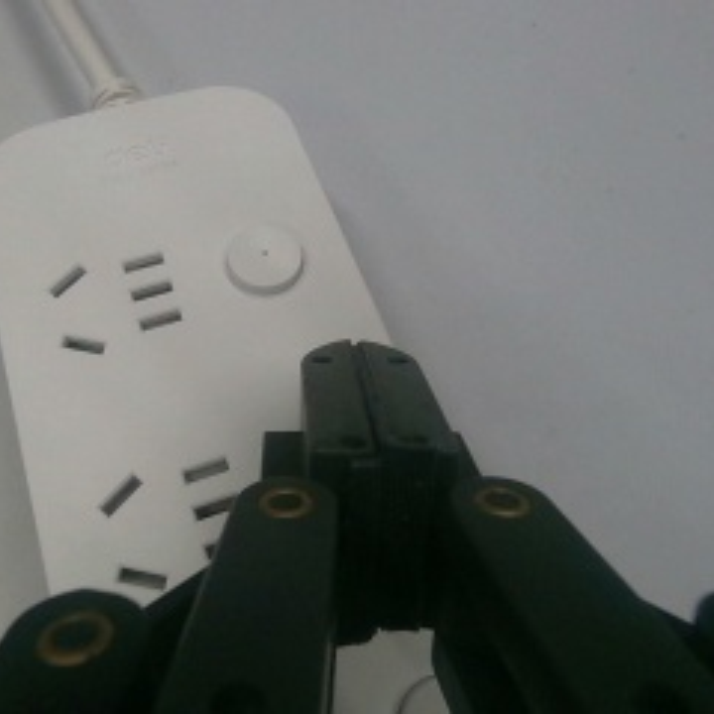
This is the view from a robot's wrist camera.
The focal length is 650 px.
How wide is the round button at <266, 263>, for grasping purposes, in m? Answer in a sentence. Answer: In reality, the round button at <266, 263> is 0.014 m wide.
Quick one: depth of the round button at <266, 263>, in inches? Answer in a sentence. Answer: In camera coordinates, the round button at <266, 263> has a depth of 4.8 in.
